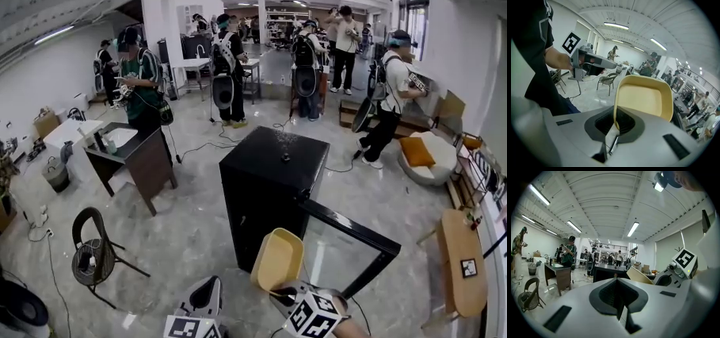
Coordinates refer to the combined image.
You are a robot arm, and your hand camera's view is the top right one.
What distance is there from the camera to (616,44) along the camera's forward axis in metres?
4.852

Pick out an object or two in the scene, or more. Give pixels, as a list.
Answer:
- yellow container (643, 98)

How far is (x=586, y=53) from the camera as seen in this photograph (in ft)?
0.380

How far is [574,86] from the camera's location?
4.282ft

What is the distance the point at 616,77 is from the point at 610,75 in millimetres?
1149

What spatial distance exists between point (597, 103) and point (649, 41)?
14.570 feet

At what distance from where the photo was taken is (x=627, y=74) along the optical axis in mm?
2140

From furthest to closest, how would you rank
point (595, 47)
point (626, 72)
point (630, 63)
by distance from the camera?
point (630, 63) > point (595, 47) > point (626, 72)

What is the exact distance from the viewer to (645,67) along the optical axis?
1492mm

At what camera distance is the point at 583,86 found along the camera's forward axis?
1.438 meters

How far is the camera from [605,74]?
8.759 feet

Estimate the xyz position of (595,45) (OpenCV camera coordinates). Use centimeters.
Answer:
(-180.6, -330.4, 356.8)

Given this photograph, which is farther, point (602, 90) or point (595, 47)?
point (595, 47)

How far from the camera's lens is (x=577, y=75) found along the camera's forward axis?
0.467ft

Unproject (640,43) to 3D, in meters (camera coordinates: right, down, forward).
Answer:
(2.122, -3.411, 3.349)

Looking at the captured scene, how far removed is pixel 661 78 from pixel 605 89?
13.189ft

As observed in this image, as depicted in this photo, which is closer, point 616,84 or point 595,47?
point 616,84

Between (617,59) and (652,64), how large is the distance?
16.283 ft
